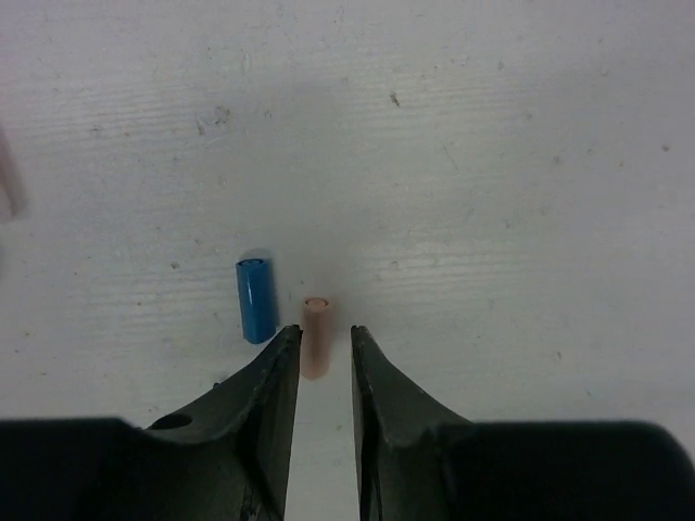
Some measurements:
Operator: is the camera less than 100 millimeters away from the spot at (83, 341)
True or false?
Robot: False
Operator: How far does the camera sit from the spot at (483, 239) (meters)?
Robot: 0.167
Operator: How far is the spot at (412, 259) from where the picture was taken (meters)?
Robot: 0.167
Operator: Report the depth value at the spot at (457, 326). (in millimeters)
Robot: 177
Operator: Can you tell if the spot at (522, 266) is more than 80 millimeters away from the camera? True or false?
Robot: True
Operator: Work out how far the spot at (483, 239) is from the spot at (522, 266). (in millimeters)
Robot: 21
